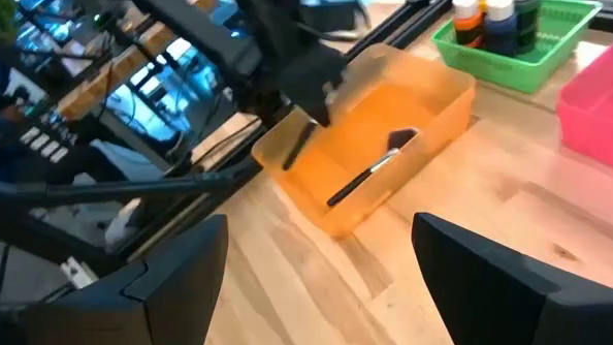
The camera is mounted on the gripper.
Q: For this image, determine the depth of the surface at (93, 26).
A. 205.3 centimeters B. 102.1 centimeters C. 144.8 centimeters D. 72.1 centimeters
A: C
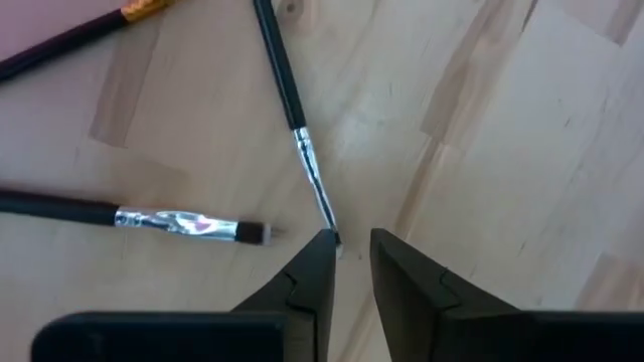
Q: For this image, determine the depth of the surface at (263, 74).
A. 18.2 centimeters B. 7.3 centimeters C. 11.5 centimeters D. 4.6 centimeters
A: C
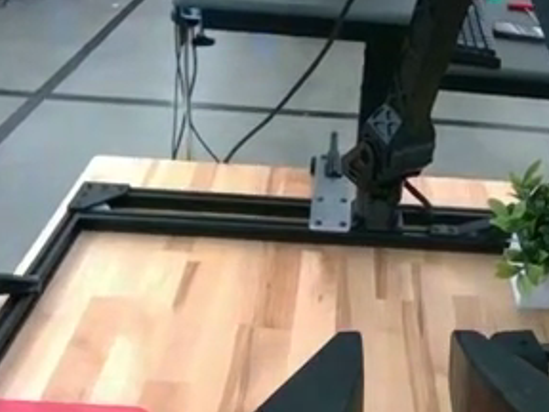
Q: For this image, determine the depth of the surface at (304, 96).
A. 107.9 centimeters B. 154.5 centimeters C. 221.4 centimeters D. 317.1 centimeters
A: D
